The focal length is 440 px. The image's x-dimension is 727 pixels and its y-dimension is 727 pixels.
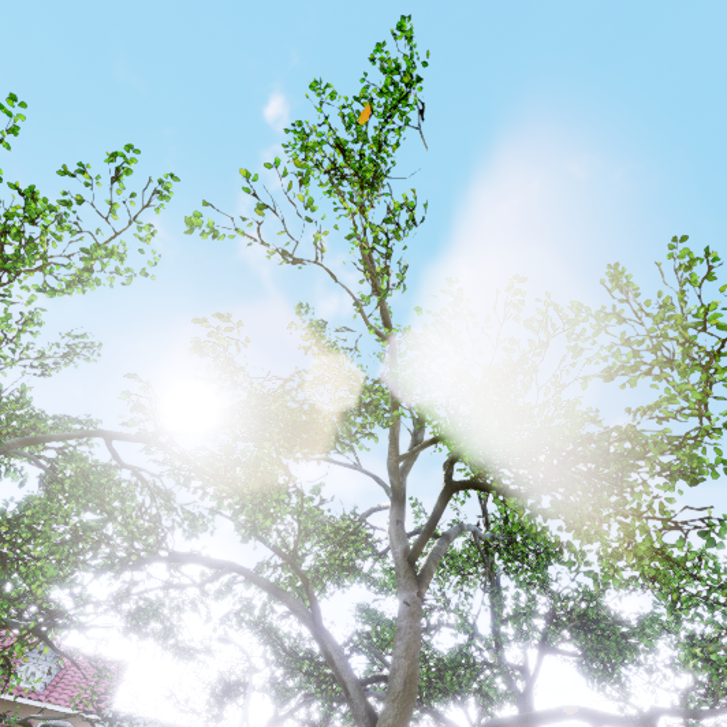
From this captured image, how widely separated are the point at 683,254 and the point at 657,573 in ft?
19.0

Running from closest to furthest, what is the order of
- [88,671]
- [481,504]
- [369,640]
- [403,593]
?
[403,593]
[481,504]
[369,640]
[88,671]

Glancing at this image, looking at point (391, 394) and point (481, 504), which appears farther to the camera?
point (481, 504)

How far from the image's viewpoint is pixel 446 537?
8.40 metres

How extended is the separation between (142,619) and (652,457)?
43.9 ft

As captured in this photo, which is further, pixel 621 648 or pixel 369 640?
pixel 369 640

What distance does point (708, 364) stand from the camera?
5.60 m

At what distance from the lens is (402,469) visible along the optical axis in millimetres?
9103

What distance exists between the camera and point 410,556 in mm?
7250

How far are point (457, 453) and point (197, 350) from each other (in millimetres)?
4557

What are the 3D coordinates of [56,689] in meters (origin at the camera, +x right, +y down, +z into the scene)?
(-18.49, 19.72, 26.06)

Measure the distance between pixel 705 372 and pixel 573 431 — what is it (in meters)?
1.82

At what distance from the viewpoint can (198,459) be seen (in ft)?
17.6

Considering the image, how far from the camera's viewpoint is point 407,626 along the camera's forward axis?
248 inches

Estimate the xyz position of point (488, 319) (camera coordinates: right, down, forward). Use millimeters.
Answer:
(1999, -690, 6982)

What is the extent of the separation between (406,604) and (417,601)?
185 mm

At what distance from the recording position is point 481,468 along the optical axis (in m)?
7.80

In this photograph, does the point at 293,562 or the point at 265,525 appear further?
the point at 293,562

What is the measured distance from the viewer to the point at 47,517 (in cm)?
729

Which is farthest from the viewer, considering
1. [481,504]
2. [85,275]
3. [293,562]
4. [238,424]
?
[481,504]

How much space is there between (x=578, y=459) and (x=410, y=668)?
3759mm

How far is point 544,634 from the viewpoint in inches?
523

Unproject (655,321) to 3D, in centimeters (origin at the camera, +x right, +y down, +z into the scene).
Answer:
(377, -52, 562)
